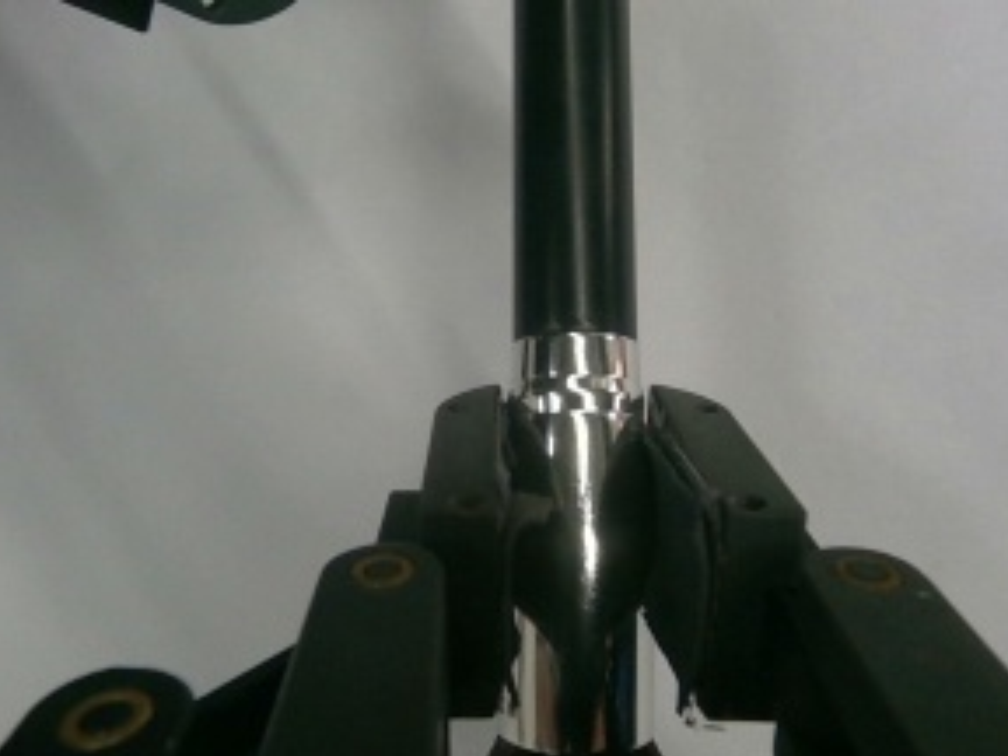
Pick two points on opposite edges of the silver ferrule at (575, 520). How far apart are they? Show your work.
True size ≈ 4.9 cm
Endpoints: (575, 334), (575, 754)
Size in pixels = 754 − 334 = 420 px
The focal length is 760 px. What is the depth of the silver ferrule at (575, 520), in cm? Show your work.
Distance = focal length × true size / size in pixels = 760 × 4.9 / 420 = 8.9 cm
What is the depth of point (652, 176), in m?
0.169
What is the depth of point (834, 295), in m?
0.164
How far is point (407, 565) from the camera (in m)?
0.073
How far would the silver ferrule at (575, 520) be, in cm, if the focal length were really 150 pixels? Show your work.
Distance = focal length × true size / size in pixels = 150 × 4.9 / 420 = 1.8 cm
